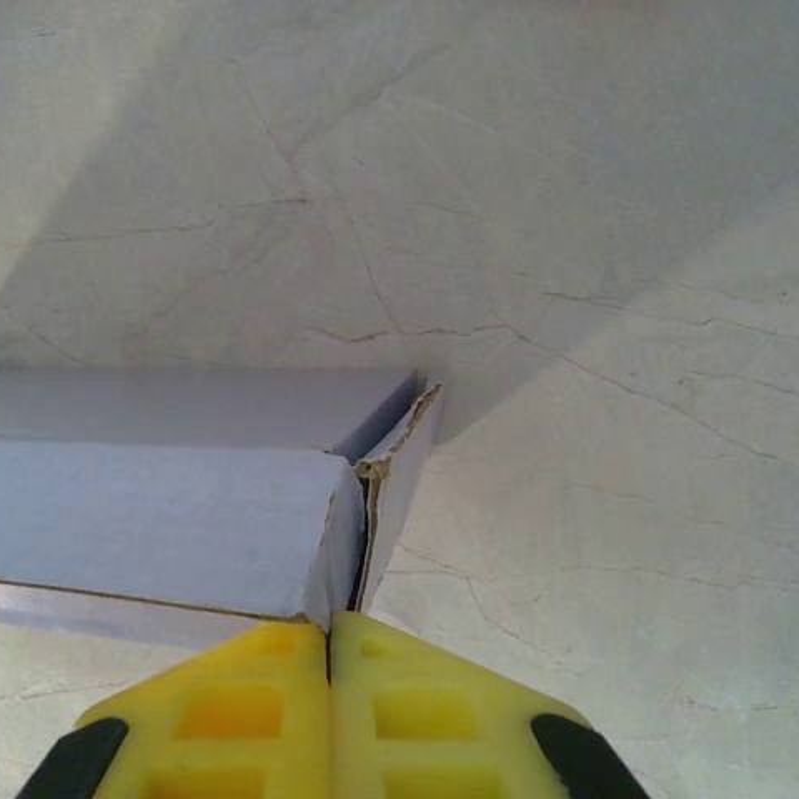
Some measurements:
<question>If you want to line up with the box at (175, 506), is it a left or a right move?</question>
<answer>left</answer>
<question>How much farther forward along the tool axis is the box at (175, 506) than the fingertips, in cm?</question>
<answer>2 centimetres</answer>
